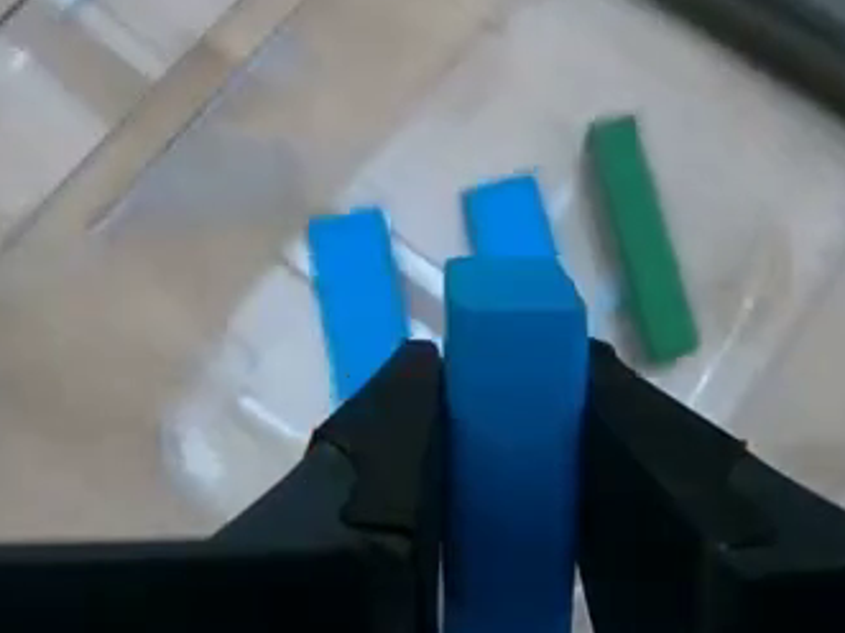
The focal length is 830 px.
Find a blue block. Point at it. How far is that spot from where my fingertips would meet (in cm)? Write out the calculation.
Where the fingertips would meet: pixel (516, 370), depth: about 10.9 cm
Blue block: pixel (348, 238), depth: about 26.1 cm
Forward = object depth - fingertip depth = 26.1 - 10.9 = 15.2 cm
Right of the fingertips: about -3.8 cm
Down from the fingertips: about -1.6 cm
Distance = sqrt(forward^2 + right^2 + down^2) = sqrt(15.2^2 + (-3.8)^2 + (-1.6)^2) = 15.7 cm
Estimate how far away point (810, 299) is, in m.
0.27
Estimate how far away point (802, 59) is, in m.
0.28
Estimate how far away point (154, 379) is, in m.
0.27
